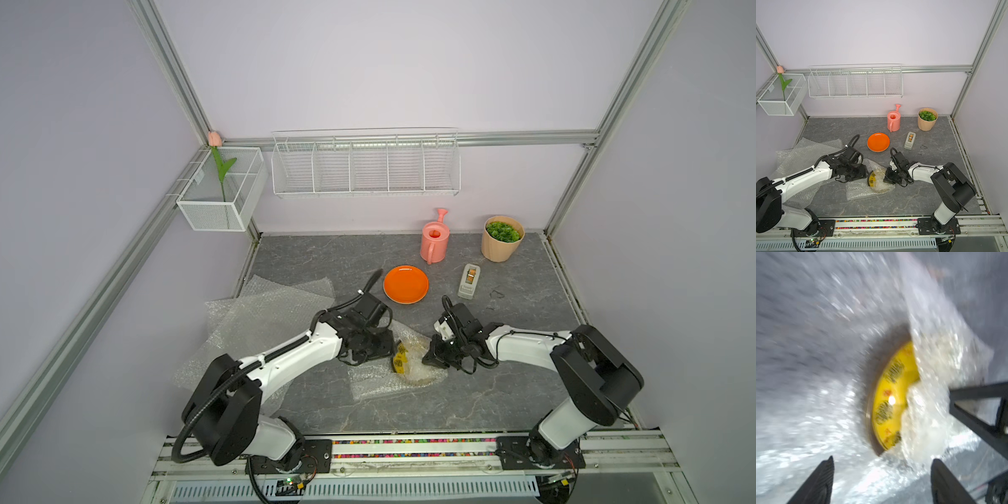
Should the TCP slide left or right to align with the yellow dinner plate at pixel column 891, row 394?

right

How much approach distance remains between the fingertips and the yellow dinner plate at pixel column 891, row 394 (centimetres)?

7.6

